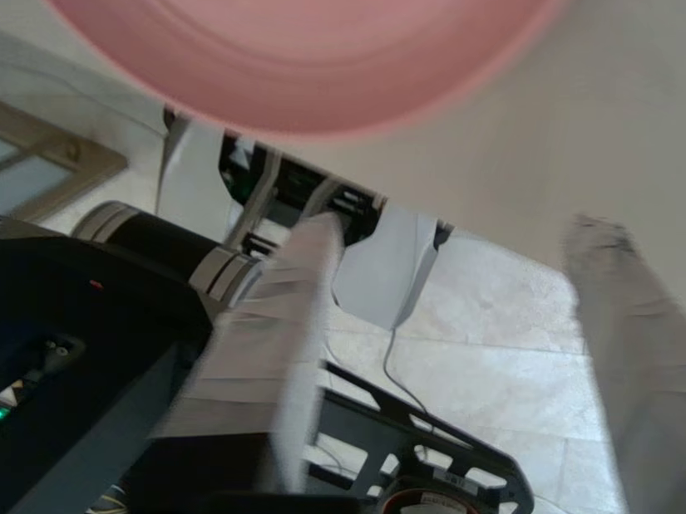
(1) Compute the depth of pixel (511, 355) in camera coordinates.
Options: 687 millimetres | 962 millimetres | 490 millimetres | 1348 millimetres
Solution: 1348 millimetres
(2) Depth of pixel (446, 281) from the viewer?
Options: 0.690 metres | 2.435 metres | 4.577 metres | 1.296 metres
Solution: 1.296 metres
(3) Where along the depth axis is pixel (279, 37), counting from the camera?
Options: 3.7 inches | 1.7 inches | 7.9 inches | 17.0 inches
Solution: 7.9 inches
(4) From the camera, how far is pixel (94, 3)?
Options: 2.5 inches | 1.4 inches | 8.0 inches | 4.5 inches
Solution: 8.0 inches
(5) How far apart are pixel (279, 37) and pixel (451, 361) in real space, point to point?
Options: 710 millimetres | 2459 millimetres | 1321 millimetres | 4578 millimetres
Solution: 1321 millimetres
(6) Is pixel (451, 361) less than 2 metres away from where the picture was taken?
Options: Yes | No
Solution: Yes
